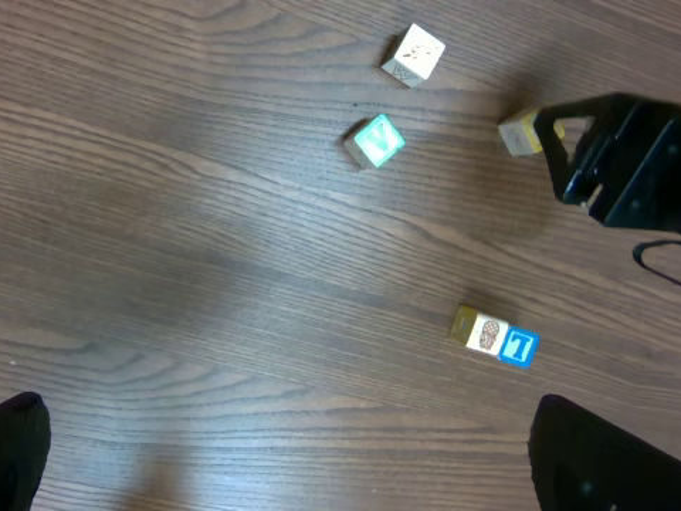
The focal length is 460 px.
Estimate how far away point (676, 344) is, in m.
0.441
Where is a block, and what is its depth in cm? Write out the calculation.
Position in the image: (412, 61)
Opposite edges: (395, 44), (431, 68)
Span in the image = sqrt((431 - 395)**2 + (68 - 44)**2) = 43 px
True span ~ 3.3 cm
Depth = focal length * true span / span in the image = 460 * 3.3 / 43 = 35.3 cm
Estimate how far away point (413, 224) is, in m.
0.386
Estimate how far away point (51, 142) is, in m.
0.337
